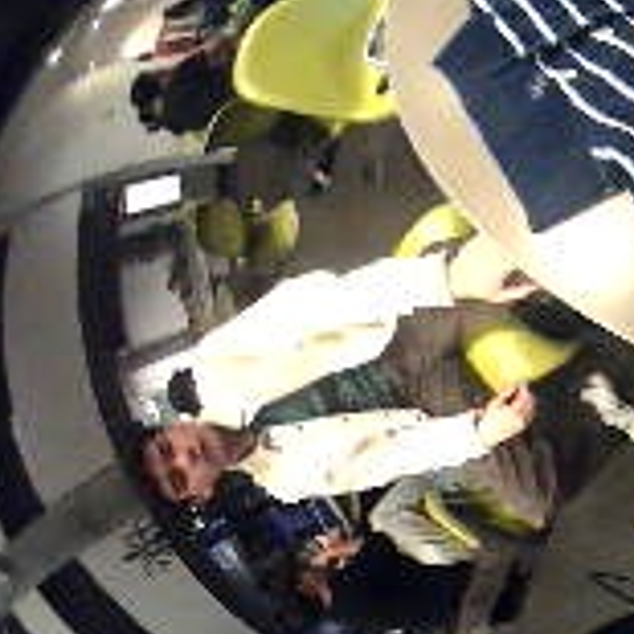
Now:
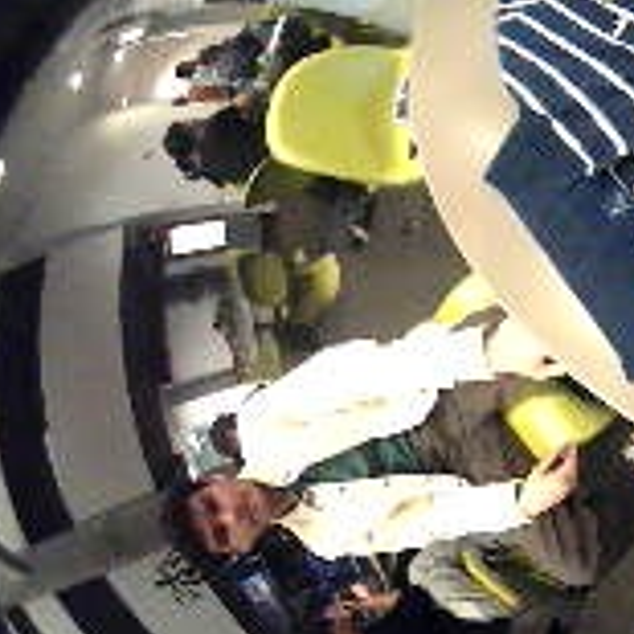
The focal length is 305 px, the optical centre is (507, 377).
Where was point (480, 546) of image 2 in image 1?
[441, 489]
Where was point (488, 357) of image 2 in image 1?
[449, 284]
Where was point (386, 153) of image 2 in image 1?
[353, 90]
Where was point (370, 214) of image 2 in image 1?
[331, 158]
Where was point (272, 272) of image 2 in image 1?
[228, 221]
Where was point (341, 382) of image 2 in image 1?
[297, 315]
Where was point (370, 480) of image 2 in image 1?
[328, 418]
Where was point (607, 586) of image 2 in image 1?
[565, 521]
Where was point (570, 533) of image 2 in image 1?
[529, 468]
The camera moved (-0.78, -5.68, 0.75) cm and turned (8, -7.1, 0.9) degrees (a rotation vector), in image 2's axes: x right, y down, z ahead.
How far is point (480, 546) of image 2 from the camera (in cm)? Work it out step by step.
In image 1: (441, 489)
Lens distortion: too large to triangulate
Estimated depth ≈ 124.5 cm
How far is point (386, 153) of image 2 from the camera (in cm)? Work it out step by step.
In image 1: (353, 90)
Lens distortion: too large to triangulate
Estimated depth ≈ 77.8 cm
